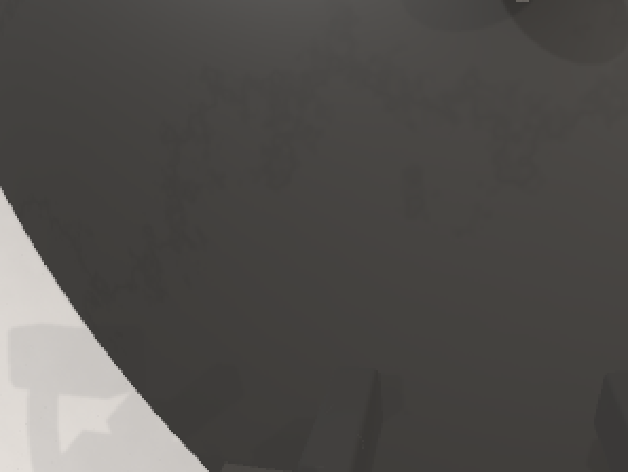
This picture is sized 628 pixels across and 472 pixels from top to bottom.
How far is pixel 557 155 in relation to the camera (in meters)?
0.18

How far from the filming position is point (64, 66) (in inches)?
11.68

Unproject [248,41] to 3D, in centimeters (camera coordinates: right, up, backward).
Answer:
(-3.6, 9.5, -22.9)

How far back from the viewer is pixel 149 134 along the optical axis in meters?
0.27

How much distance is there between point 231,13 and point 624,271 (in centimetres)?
22.3

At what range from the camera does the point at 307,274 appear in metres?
0.25

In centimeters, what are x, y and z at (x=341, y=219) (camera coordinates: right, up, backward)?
(1.3, 0.8, -22.9)

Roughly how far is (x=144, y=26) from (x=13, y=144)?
17.5 centimetres

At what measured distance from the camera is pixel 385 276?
226mm

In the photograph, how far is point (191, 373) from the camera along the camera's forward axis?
30.8cm

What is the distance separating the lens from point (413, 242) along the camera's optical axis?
0.22m

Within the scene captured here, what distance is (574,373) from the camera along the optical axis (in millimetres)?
195

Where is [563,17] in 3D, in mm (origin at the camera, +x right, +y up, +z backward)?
(93, 90, -163)

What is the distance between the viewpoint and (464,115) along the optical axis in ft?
0.63
